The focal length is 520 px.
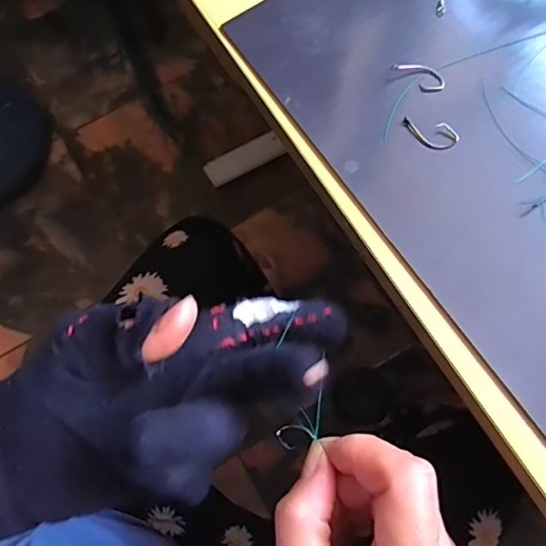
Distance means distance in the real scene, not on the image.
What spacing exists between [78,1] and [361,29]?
4.244ft

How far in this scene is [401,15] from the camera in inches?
9.75

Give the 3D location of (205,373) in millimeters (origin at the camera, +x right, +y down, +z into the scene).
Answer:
(-30, 46, 233)

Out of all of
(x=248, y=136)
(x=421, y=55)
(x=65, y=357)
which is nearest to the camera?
(x=65, y=357)

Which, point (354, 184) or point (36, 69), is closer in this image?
point (354, 184)

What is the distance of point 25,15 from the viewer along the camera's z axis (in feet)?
4.201

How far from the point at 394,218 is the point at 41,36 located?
4.424 ft

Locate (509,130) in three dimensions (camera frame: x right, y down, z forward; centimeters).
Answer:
(10.5, -6.3, 22.8)

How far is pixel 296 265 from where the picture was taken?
108.0cm

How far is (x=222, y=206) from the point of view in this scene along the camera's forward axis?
1.111 m

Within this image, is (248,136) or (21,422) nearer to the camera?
(21,422)

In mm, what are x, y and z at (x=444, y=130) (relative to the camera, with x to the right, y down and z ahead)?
(76, -63, 228)

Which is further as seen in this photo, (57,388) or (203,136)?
(203,136)

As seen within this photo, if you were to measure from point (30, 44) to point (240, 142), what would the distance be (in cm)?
61.0

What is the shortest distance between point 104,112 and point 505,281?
1.177 meters

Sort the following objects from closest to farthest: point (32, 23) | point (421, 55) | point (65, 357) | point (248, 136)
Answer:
point (65, 357) → point (421, 55) → point (248, 136) → point (32, 23)

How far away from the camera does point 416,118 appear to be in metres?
0.232

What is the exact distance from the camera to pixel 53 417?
216 millimetres

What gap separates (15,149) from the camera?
1.159m

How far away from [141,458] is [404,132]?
0.173m

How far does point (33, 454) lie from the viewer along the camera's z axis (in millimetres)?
222

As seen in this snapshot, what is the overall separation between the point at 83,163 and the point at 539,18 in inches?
43.20

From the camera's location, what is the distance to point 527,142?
0.227m
